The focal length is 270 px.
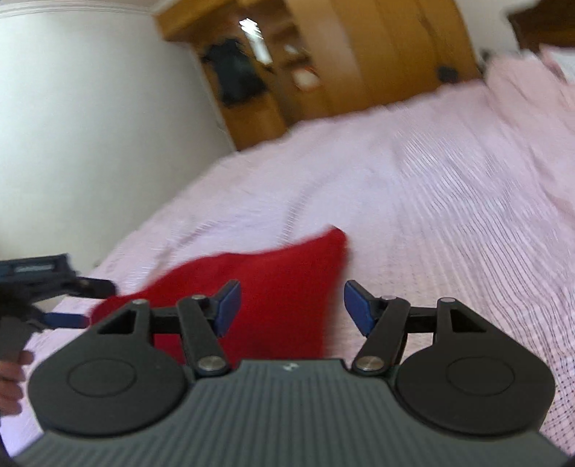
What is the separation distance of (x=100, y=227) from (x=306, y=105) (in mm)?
2142

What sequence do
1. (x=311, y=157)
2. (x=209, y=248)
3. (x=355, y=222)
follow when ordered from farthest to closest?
(x=311, y=157) → (x=209, y=248) → (x=355, y=222)

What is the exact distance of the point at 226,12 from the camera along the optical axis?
2143 millimetres

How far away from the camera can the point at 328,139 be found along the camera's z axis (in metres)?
0.94

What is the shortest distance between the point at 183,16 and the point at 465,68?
2899mm

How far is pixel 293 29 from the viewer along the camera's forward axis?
2236mm

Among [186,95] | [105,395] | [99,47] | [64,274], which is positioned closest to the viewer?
[105,395]

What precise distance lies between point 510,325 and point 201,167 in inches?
110.03

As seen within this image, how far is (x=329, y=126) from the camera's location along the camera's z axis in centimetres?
117.0

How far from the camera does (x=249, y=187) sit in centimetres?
76.4

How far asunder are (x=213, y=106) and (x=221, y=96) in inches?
14.78

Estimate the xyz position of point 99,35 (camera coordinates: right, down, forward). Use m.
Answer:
(-1.672, -1.714, 1.438)

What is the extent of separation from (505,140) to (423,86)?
2110mm

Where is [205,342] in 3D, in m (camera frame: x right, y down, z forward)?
(-0.022, 0.030, 0.068)

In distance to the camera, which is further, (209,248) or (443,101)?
(443,101)

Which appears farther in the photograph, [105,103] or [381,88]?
[381,88]

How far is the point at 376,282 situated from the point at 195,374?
0.24m

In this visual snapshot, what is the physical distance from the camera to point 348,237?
368 millimetres

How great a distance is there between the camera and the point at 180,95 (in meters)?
2.43

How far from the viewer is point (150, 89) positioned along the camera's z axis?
6.732 feet

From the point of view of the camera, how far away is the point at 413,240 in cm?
30.3

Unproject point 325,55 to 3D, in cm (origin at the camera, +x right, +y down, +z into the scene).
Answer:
(34.3, -162.1, 207.1)

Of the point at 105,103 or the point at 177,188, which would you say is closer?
the point at 105,103
